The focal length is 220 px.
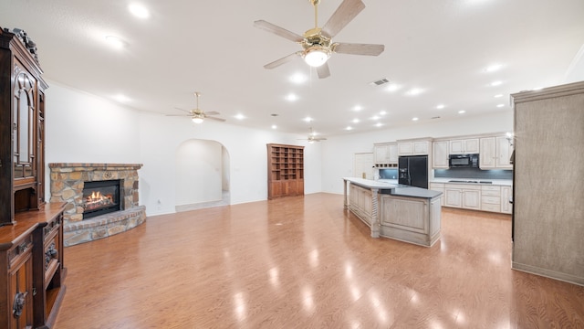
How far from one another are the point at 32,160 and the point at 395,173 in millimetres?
9190

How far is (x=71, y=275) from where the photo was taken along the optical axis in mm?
2787

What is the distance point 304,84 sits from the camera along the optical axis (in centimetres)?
412

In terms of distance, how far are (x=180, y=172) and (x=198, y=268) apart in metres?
5.81

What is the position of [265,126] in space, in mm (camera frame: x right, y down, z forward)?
(-1051, -1479, 8461)

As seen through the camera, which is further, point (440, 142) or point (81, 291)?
point (440, 142)

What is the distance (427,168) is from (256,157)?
6.19 m

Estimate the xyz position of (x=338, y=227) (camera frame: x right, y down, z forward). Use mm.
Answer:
(1042, 1414, 4898)

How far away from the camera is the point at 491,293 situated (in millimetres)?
2318

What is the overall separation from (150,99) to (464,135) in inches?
349

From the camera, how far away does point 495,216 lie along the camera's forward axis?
19.3 feet

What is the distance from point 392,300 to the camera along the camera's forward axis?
87.5 inches

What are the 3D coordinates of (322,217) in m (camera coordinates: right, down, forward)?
(0.82, 1.42, 5.78)

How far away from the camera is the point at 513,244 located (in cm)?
288

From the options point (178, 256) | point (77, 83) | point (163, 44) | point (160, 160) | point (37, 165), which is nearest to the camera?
point (37, 165)

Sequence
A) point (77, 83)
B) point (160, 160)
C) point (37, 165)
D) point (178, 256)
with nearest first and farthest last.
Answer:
point (37, 165) < point (178, 256) < point (77, 83) < point (160, 160)

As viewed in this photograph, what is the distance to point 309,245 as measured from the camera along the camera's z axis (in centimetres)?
379

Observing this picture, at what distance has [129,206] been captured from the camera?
5.32m

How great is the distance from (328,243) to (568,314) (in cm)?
267

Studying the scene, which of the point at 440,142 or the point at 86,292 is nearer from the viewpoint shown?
the point at 86,292

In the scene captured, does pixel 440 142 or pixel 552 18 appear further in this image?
pixel 440 142

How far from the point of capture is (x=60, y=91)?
417 cm

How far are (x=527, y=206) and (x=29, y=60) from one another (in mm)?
5594
